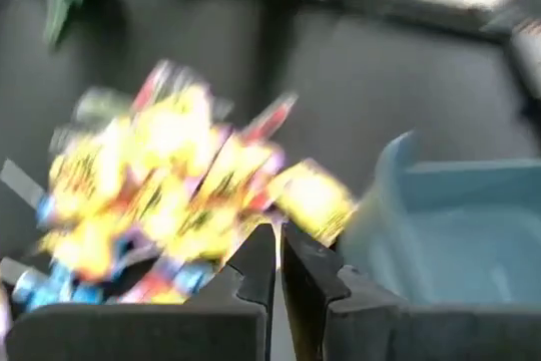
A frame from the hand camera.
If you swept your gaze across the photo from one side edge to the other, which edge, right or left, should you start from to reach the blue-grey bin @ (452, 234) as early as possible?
Right
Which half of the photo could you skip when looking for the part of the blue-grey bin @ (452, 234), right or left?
Left
